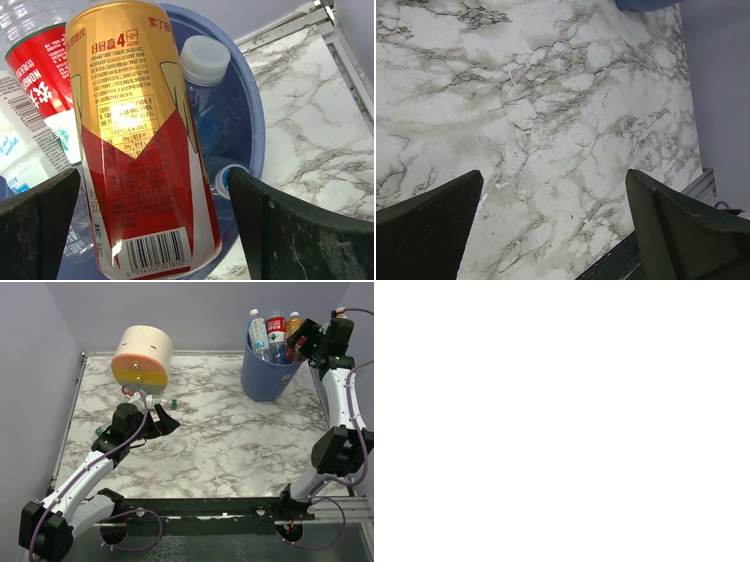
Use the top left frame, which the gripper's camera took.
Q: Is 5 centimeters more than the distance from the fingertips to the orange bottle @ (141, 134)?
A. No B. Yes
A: B.
